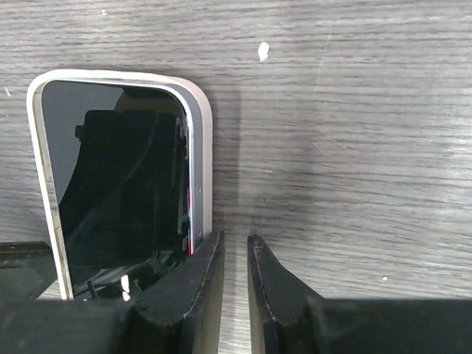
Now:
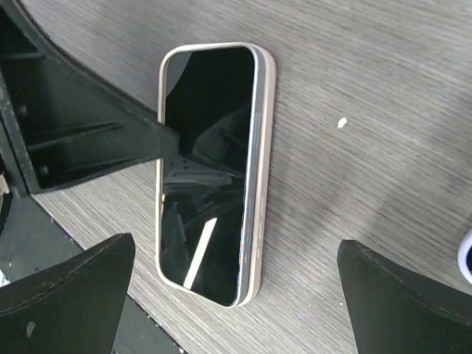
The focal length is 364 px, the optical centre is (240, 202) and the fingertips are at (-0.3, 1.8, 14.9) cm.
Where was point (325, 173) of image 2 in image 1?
[278, 129]
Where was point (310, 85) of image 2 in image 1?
[194, 25]
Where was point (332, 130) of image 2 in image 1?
[255, 68]
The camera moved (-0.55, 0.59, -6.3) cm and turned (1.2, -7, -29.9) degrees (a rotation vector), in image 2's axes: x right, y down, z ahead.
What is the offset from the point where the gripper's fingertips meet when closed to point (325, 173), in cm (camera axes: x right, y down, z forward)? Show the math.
Same point in image 1: (278, 129)
Lens distortion: small
Corrected for the turn = (278, 129) rotated by (-1.2, 7, 29.9) degrees = (352, 176)
Parallax in x = 352 - 325 = 27 px
Pixels from centre = 352 - 240 = 112 px
Depth = (focal length × move right - pixels from centre × move ahead) / parallax = (364 × (-0.55) - 112 × (-6.3)) / 27 = (-200.2 - (-705.6)) / 27 = 505.4 / 27 = 18.7 cm
Right of the camera = (x - centre x) × depth / focal length = (325 - 240) × 18.7 / 364 = 4.4 cm
Down from the camera = (y - centre y) × depth / focal length = (173 - 202) × 18.7 / 364 = -1.5 cm
From the fingertips = (right, down, depth) - fingertips = (4.4, -1.5, 18.7) - (-0.3, 1.8, 14.9) = (4.7, -3.3, 3.8) cm
Between the fingers? no
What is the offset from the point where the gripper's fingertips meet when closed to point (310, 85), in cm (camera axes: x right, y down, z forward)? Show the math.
Same point in image 1: (194, 25)
Lens distortion: small
Corrected for the turn = (194, 25) rotated by (-1.2, 7, 29.9) degrees = (329, 45)
Parallax in y = 45 - 85 = -40 px
Pixels from centre = 45 - 202 = -157 px
Depth = (focal length × move down - pixels from centre × move ahead) / parallax = (364 × 0.59 - (-157) × (-6.3)) / (-40) = (214.76 - 989.1) / (-40) = -774.34 / (-40) = 19.4 cm
Right of the camera = (x - centre x) × depth / focal length = (310 - 240) × 19.4 / 364 = 3.7 cm
Down from the camera = (y - centre y) × depth / focal length = (85 - 202) × 19.4 / 364 = -6.2 cm
From the fingertips = (right, down, depth) - fingertips = (3.7, -6.2, 19.4) - (-0.3, 1.8, 14.9) = (4.0, -8.0, 4.5) cm
Between the fingers? no
